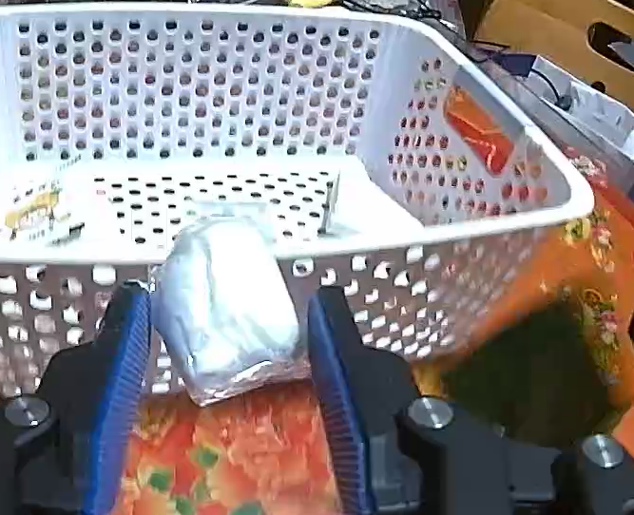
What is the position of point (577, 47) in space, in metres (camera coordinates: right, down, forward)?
(0.403, -0.292, 0.778)

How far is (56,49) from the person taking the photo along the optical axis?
12.35 inches

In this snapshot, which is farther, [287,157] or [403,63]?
[287,157]

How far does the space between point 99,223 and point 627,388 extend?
1.151ft

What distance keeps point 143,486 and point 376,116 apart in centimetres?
29.6

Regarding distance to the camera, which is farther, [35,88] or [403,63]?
[403,63]

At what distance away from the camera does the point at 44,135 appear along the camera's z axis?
34.6 cm

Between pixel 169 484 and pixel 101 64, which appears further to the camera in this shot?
pixel 101 64

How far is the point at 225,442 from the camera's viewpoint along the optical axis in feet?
0.901

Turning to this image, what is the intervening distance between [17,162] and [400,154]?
0.267 metres

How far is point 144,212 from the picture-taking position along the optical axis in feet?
1.163

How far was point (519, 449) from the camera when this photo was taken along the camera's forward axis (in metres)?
0.085

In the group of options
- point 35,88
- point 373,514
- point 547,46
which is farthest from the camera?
point 547,46

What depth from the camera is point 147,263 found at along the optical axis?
0.603 feet

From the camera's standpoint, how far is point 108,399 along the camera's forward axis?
86 mm

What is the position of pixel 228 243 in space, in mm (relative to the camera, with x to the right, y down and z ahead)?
(-18, -3, 120)

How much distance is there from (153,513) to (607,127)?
0.769 m

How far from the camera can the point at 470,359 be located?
0.343 meters

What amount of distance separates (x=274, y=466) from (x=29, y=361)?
0.407 ft

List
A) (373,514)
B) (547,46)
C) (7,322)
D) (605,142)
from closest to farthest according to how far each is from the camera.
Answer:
1. (373,514)
2. (7,322)
3. (605,142)
4. (547,46)

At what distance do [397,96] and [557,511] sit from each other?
359 mm

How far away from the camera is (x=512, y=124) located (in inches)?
11.98

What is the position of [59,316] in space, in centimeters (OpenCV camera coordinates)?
(-9.1, 2.4, 19.6)
